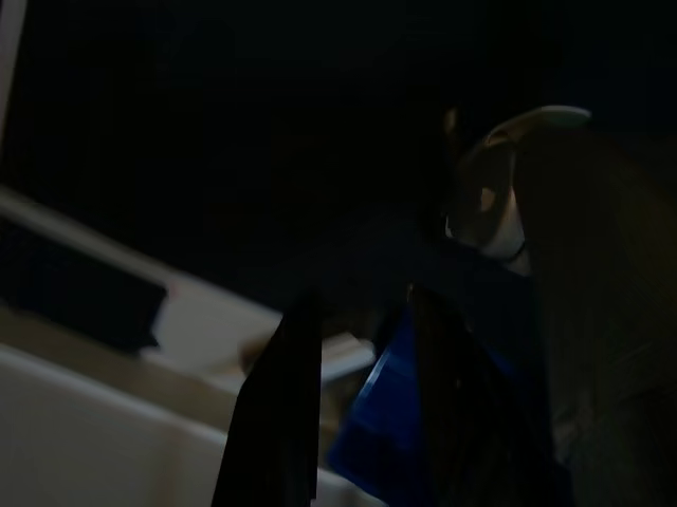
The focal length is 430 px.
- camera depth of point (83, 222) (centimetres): 53.8
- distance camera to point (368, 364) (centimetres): 61.3
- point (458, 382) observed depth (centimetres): 7.4
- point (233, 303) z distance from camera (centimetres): 57.5
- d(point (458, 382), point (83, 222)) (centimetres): 58.0
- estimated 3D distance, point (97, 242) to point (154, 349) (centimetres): 17.0
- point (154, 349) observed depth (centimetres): 61.4
